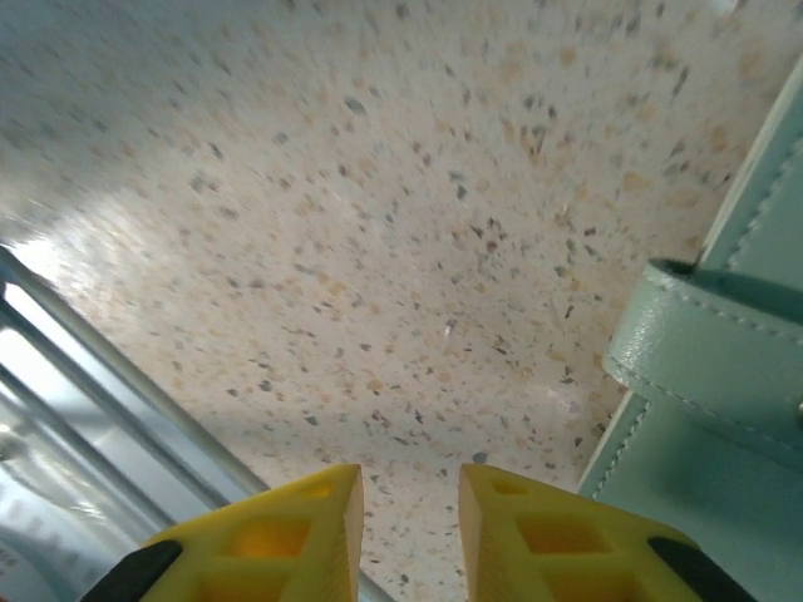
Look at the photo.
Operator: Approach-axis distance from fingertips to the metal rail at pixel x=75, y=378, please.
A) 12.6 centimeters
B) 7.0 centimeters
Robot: B)
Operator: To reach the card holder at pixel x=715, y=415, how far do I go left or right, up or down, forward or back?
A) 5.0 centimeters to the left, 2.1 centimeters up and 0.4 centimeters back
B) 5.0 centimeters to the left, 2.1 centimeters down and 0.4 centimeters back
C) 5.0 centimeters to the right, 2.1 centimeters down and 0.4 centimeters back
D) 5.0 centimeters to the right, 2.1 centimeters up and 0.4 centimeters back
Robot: D)
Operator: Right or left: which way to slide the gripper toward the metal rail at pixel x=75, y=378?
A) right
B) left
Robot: B)
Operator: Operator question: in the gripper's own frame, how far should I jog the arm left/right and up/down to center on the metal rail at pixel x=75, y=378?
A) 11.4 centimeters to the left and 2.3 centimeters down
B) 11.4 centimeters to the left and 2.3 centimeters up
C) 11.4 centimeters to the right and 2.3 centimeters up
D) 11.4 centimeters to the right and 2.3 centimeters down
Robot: A)
